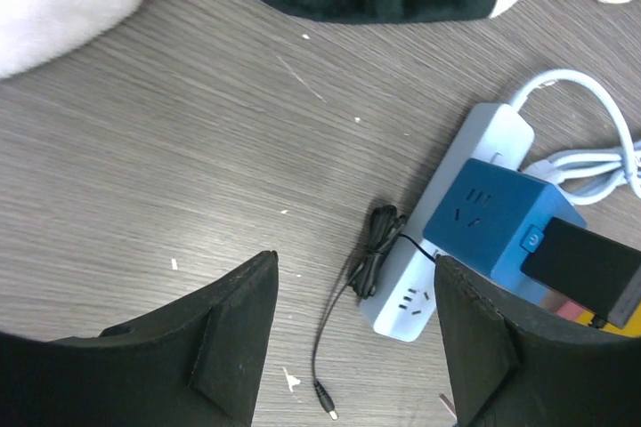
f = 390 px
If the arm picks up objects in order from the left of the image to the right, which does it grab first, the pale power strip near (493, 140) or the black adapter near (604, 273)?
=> the pale power strip
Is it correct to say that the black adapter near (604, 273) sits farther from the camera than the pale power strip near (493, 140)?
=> no
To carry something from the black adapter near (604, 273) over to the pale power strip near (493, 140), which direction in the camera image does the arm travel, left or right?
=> left
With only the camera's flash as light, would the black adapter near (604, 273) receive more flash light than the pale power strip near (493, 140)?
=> yes
